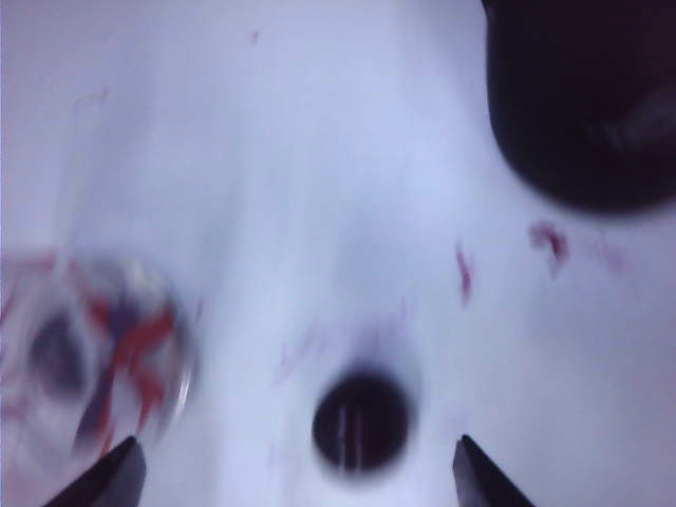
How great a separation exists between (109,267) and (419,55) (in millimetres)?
135

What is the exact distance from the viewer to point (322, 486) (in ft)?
0.504

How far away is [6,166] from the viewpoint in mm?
203

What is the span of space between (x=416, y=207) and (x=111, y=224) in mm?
117

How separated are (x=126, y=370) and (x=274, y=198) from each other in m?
0.069

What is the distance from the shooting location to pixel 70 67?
194 mm

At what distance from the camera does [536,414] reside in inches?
5.28

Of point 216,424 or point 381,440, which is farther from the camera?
point 216,424

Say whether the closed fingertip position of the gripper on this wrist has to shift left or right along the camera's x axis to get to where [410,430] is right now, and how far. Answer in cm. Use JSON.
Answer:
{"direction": "right", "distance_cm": 2.9}

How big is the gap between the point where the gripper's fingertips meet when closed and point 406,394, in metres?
0.057

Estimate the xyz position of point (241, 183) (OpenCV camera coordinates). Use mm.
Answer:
(-35, -24, 166)

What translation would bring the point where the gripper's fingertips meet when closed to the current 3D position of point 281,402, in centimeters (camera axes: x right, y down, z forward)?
(-1.2, 1.3, 6.3)

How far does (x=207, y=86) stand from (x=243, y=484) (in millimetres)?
139

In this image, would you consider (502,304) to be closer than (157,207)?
Yes

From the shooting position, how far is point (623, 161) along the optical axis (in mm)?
115

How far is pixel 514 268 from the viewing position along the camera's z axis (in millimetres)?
137

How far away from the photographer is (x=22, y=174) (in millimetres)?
200

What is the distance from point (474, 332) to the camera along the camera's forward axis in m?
0.140

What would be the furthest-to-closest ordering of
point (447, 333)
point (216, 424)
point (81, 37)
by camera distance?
point (81, 37) → point (216, 424) → point (447, 333)

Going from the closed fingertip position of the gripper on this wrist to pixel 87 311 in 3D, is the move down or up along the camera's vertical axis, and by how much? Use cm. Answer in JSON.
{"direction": "up", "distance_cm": 2.1}

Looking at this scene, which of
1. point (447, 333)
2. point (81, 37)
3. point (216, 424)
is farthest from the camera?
point (81, 37)

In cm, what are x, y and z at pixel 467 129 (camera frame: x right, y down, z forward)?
(3.6, -3.6, 14.2)

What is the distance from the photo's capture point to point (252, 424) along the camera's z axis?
0.162 metres

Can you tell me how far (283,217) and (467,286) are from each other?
0.063m

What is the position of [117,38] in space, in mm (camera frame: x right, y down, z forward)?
(-87, -82, 186)

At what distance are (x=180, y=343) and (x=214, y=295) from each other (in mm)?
20

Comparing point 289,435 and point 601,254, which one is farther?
point 289,435
